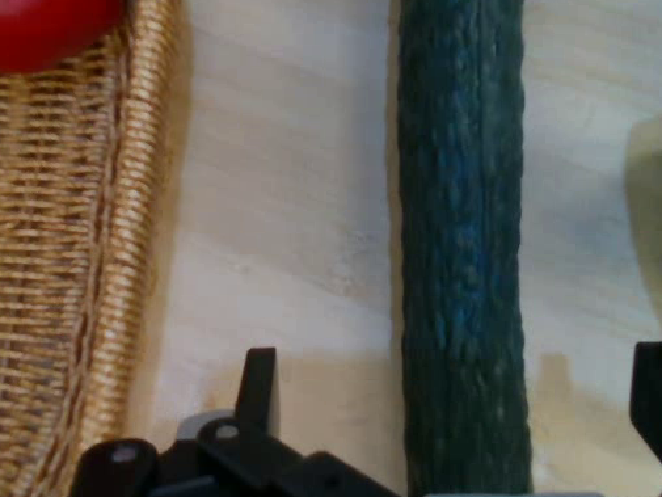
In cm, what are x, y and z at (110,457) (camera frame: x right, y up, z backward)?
(-3.4, -3.2, -12.1)

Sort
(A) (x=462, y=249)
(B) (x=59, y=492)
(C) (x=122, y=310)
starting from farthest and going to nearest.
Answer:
1. (B) (x=59, y=492)
2. (A) (x=462, y=249)
3. (C) (x=122, y=310)

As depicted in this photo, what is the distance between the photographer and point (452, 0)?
0.797ft

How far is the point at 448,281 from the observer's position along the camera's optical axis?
0.233m

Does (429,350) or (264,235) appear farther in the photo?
(264,235)

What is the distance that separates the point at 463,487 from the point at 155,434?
107mm

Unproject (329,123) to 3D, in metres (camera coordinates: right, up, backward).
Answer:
(0.000, 0.045, -0.285)

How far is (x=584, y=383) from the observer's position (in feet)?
0.822

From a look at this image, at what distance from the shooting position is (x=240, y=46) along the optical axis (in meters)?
0.298

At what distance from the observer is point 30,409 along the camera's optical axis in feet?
0.892

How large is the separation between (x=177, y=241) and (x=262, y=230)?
32 mm

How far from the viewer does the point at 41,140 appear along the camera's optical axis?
292mm

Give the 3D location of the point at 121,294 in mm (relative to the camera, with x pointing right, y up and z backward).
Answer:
(-54, -12, -202)

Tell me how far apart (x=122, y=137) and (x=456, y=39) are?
4.10 inches

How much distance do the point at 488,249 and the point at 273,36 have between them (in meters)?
0.122

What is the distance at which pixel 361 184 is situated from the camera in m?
0.278

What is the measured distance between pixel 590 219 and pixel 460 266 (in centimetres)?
5.7

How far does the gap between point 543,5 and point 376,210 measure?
9.3cm

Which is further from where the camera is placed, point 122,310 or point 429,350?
point 429,350

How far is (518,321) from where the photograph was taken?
0.239 metres

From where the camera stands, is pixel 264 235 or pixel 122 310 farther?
pixel 264 235

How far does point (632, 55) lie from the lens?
27.2cm

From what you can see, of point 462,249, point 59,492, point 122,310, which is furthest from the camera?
point 59,492
